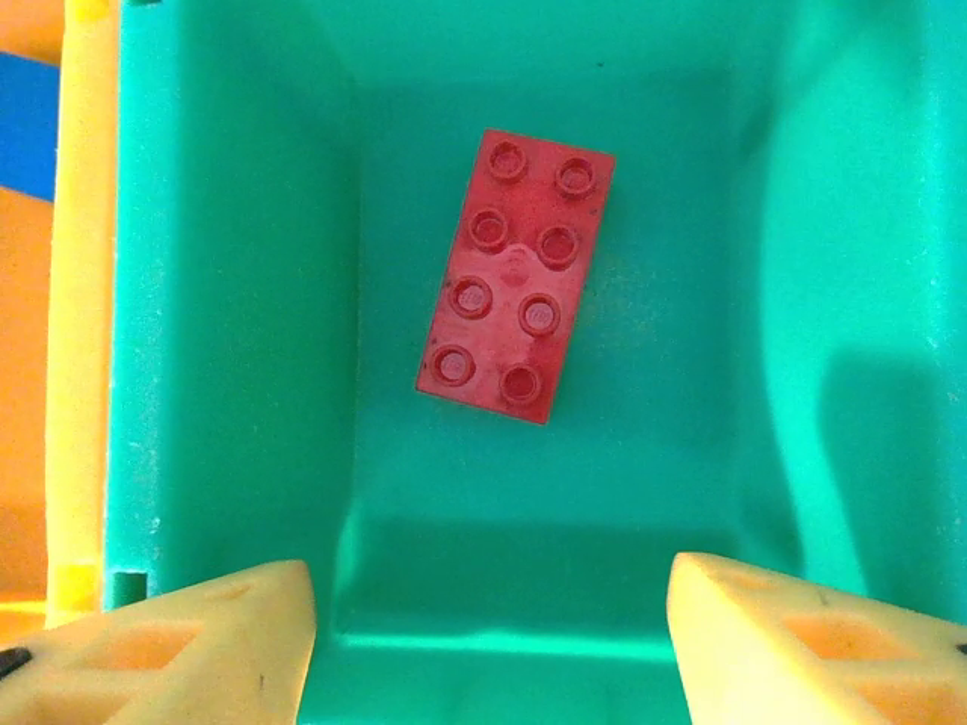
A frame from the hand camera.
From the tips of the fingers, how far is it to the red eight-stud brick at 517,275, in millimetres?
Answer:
The separation between the fingertips and the red eight-stud brick at 517,275 measures 67 millimetres.
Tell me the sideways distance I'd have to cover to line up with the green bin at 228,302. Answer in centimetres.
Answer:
The lateral shift required before the jaws line up with the green bin at 228,302 is 4.2 centimetres to the left.
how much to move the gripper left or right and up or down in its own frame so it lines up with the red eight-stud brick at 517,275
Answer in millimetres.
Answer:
To line the gripper up with the red eight-stud brick at 517,275 in its own frame, it should move 6 millimetres to the right and 33 millimetres up.
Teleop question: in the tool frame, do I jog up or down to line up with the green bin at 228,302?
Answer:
For pointing at the green bin at 228,302, the required vertical shift in gripper coordinates is up.
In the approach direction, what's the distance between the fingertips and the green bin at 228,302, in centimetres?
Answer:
Measured along the approach axis, the fingertips are short of the green bin at 228,302 by 2.0 centimetres.
